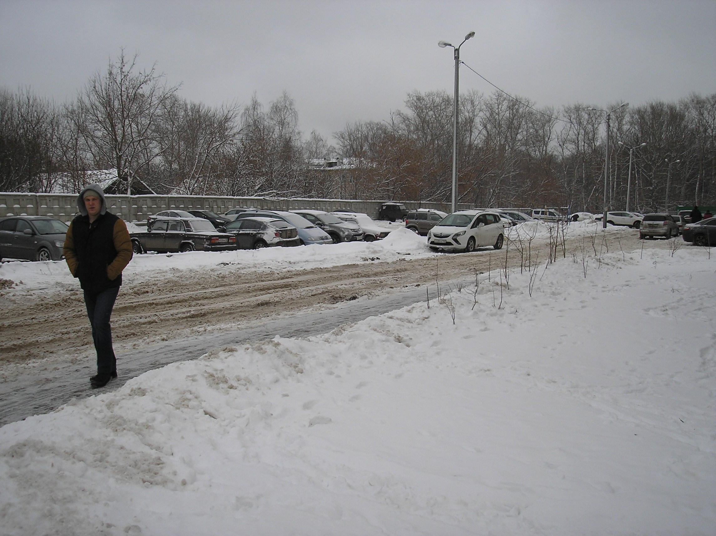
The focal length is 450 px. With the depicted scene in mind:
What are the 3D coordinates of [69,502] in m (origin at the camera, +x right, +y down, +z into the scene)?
(-1.59, 1.29, 2.51)

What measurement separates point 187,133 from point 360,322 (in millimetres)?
42486

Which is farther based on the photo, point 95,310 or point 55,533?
point 95,310

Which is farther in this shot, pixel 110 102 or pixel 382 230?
pixel 110 102

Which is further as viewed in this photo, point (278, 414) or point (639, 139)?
point (639, 139)

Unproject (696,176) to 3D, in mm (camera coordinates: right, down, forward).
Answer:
(47809, -12975, 64188)

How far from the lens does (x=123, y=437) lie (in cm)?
318

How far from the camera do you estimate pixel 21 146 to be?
30.2 m

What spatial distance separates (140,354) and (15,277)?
19.3ft

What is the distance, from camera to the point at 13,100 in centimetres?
3209

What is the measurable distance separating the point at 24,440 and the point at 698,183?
77.7 metres

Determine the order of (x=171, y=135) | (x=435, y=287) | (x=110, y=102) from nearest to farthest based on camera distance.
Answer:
(x=435, y=287) < (x=110, y=102) < (x=171, y=135)

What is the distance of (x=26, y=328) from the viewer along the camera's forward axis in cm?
675

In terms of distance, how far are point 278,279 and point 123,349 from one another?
543 centimetres

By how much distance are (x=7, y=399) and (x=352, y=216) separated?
70.7 feet

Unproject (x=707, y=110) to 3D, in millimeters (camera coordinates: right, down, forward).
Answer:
(47584, -21478, 61938)

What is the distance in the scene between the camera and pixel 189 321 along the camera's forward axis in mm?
7410

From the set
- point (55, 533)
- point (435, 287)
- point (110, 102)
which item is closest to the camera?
point (55, 533)

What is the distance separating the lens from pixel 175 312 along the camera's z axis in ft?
25.9

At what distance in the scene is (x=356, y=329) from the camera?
600cm

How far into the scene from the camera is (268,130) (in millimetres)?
46094

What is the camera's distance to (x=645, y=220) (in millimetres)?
25656

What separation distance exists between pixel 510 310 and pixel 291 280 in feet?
18.7
